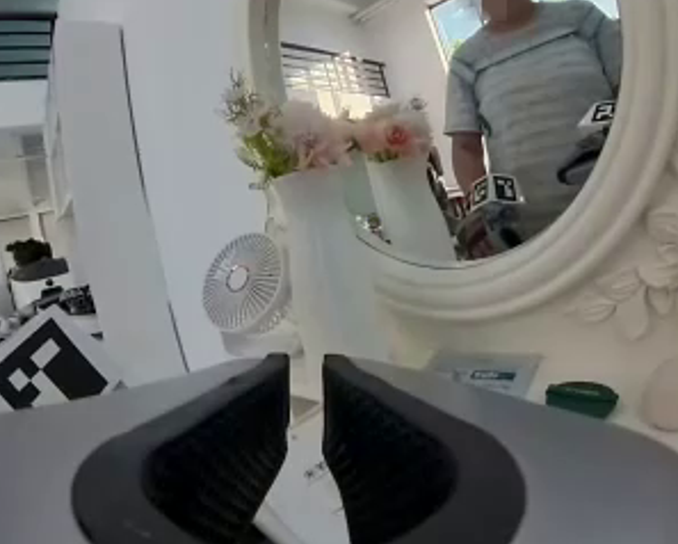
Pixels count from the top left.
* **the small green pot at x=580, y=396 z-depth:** 25 centimeters
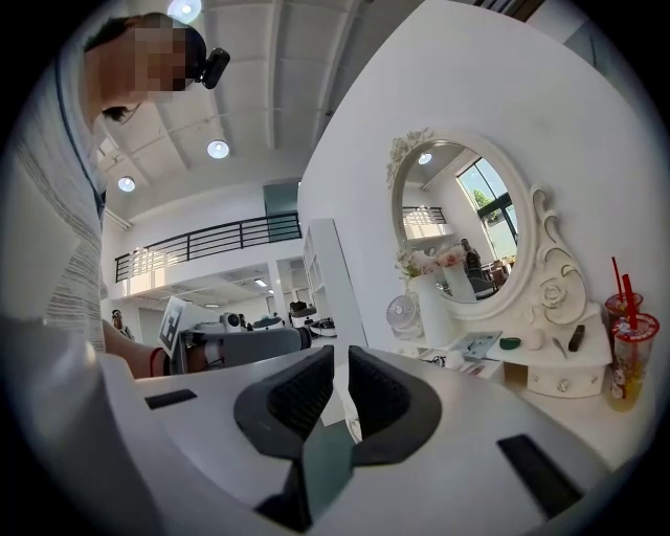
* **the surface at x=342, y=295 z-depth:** 143 centimeters
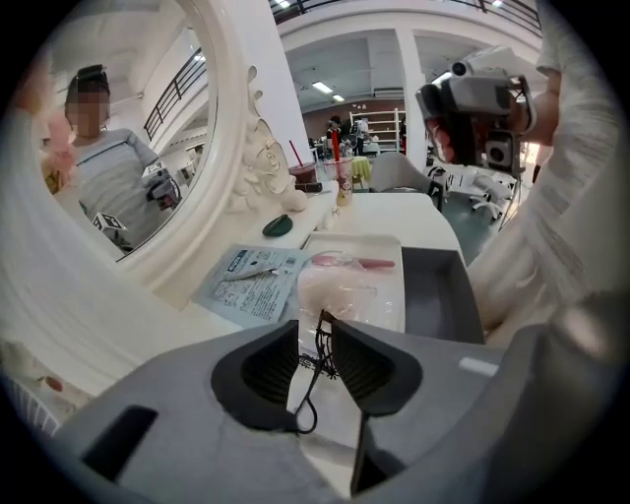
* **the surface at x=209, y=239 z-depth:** 20 centimeters
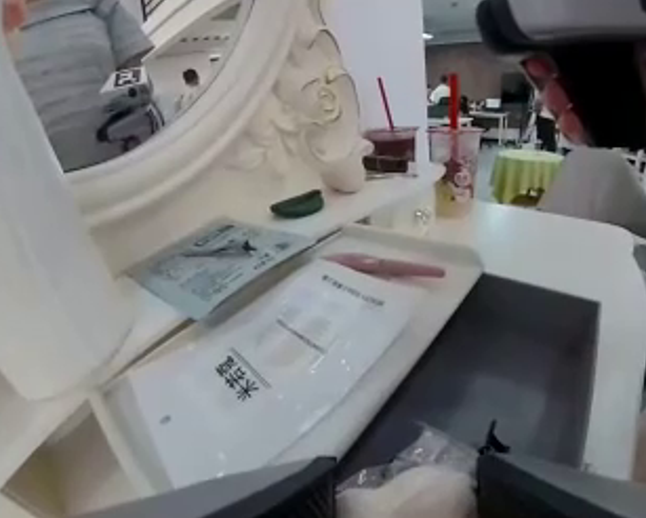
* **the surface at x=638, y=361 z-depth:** 17 centimeters
